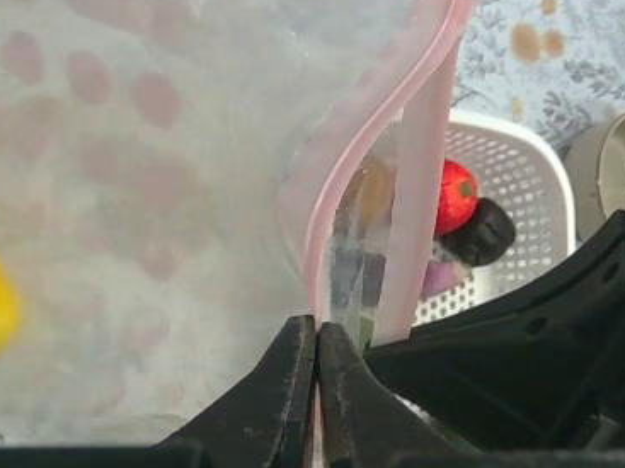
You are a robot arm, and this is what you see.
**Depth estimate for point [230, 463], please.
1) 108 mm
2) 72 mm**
2)

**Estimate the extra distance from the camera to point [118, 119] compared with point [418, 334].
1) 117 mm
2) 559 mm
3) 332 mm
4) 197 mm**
4)

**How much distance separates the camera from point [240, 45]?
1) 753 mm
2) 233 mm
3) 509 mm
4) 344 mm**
3)

